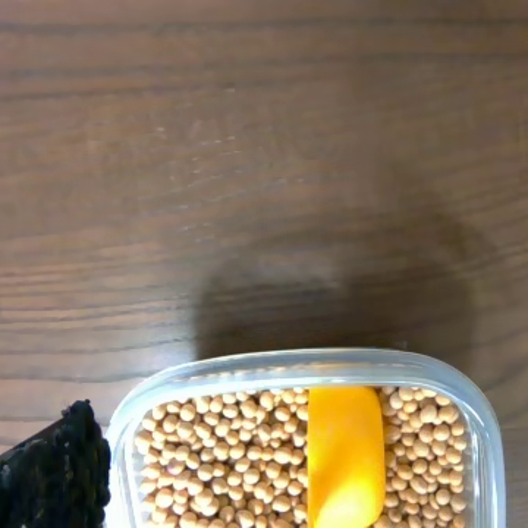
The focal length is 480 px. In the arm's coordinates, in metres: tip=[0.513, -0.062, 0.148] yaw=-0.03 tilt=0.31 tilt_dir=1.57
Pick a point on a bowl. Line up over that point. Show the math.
Bowl: at (368, 367)
Going straight down, the gripper lands at: (329, 294)
Offset right in the picture ≈ 0.016 m
Offset up in the picture ≈ -0.017 m
Picture right, in the arm's axes = (cos(yaw), sin(yaw)) = (cos(-0.03), sin(-0.03)) = (1.000, -0.030)
Picture up, in the arm's axes = (-sin(yaw), cos(yaw)) = (0.030, 1.000)
Move = offset right * picture right + offset up * picture up = 0.016 * (1.000, -0.030) + (-0.017) * (0.030, 1.000) = (0.015, -0.017) m
Target = tip + move = (0.513, -0.062) + (0.015, -0.017) = (0.528, -0.079) m
Length of the move = sqrt(0.015^2 + (-0.017)^2) = 0.023 m
Lined up before moving (within 0.02 m)? 0.023 >= 0.02, so no
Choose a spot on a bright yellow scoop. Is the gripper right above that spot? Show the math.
Bright yellow scoop: at (346, 426)
Going straight down, the gripper lands at: (329, 294)
Offset right in the picture ≈ 0.007 m
Offset up in the picture ≈ -0.041 m
Picture right, in the arm's axes = (cos(yaw), sin(yaw)) = (cos(-0.03), sin(-0.03)) = (1.000, -0.030)
Picture up, in the arm's axes = (-sin(yaw), cos(yaw)) = (0.030, 1.000)
Move = offset right * picture right + offset up * picture up = 0.007 * (1.000, -0.030) + (-0.041) * (0.030, 1.000) = (0.006, -0.041) m
Target = tip + move = (0.513, -0.062) + (0.006, -0.041) = (0.519, -0.103) m
Length of the move = sqrt(0.006^2 + (-0.041)^2) = 0.041 m
Lined up (within 0.02 m)? 0.041 >= 0.02, so no
